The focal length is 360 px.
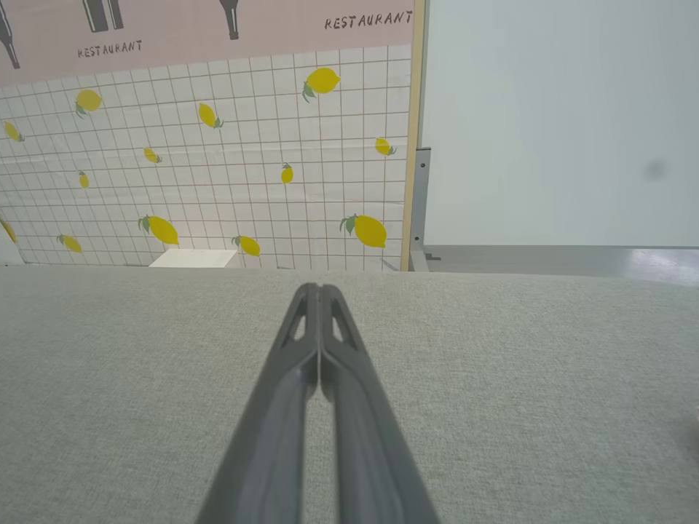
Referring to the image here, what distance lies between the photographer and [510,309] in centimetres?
36.6

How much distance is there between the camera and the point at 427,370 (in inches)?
11.32

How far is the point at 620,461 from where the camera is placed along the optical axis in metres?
0.22

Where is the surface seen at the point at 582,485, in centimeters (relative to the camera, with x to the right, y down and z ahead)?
(12.9, 12.4, 21.1)

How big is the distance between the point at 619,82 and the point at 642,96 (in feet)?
0.22

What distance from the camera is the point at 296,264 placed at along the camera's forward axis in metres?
0.99

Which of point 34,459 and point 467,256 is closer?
point 34,459

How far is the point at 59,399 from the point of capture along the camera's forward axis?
0.26 metres

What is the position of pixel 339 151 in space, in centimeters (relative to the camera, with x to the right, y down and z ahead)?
(-2.2, -26.1, 84.5)

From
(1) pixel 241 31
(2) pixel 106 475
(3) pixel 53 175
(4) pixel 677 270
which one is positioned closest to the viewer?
(2) pixel 106 475

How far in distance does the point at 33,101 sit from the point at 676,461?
50.88 inches

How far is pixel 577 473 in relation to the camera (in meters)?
0.22

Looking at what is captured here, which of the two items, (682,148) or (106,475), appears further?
(682,148)

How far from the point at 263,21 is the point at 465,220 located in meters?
0.73

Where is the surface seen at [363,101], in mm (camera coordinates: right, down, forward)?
(31, -352, 791)

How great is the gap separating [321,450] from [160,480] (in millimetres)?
100

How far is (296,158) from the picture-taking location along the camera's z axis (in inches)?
33.85

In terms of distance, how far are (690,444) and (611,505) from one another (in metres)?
0.08

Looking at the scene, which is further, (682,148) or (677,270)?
(677,270)

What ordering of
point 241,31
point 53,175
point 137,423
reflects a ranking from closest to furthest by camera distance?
point 137,423 → point 241,31 → point 53,175

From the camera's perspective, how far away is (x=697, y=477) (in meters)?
0.21

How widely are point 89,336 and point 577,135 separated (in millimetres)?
1102

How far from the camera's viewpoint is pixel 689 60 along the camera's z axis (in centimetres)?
85.7
